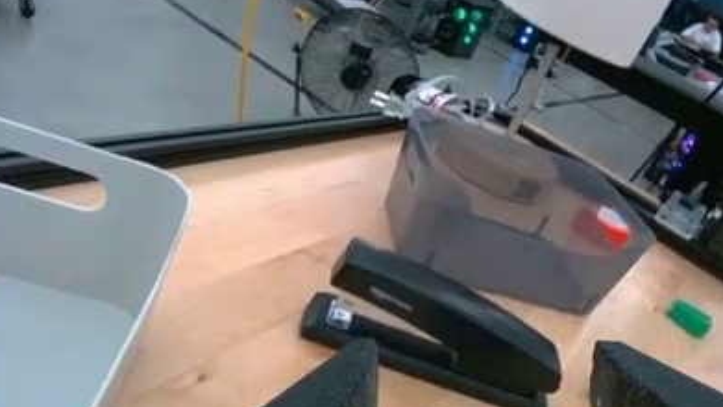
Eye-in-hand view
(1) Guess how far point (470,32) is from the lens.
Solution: about 4.55 m
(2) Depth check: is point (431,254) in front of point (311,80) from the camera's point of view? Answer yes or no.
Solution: yes
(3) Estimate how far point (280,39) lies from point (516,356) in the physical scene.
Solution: about 3.78 m
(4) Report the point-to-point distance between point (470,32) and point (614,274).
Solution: about 4.34 m
